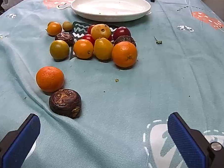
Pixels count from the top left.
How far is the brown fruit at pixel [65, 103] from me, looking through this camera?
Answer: 18.5cm.
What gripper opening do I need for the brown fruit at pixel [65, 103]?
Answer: 4.4cm.
